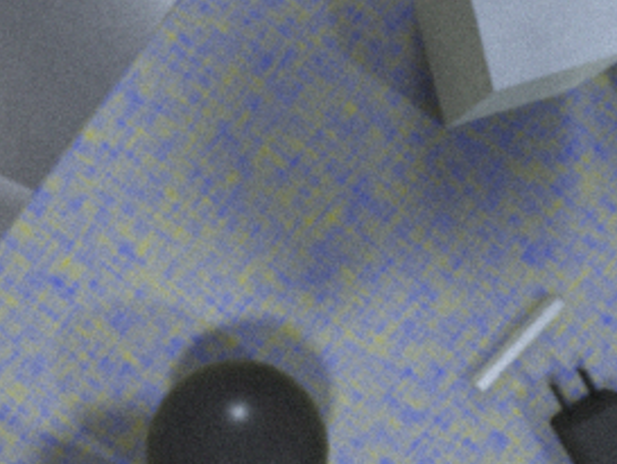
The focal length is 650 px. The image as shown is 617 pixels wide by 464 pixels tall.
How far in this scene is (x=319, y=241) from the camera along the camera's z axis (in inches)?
10.53

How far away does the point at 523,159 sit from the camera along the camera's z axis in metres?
0.279

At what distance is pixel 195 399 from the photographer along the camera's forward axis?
0.204 meters

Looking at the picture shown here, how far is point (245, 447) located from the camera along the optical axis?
0.193 metres

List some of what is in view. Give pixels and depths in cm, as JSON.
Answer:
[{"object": "ball", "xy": [238, 451], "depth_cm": 19.3}, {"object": "charger", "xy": [602, 435], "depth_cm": 25.1}, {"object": "cube", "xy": [527, 5], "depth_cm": 23.0}]
